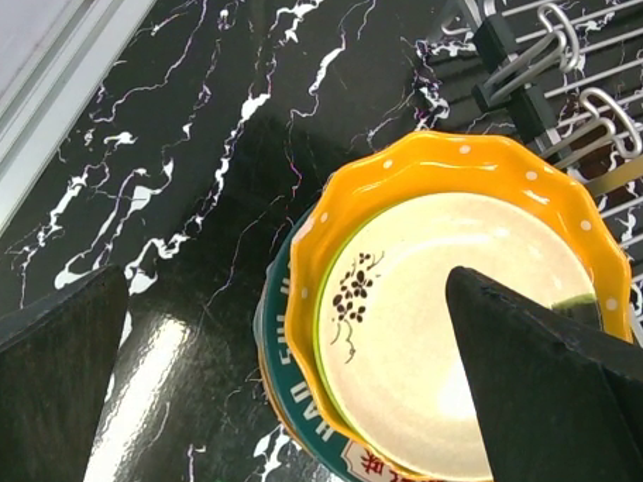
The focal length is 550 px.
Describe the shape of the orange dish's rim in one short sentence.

It is round with a wavy, scalloped edge.

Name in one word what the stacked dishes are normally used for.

Serving

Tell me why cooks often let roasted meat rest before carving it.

To help it keep its juices

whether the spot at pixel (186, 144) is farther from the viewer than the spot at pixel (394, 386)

yes

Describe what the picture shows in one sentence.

A stack of colourful dishes sits on a black marbled surface beside a metal wire rack, with two dark gripper fingers at the bottom edge.

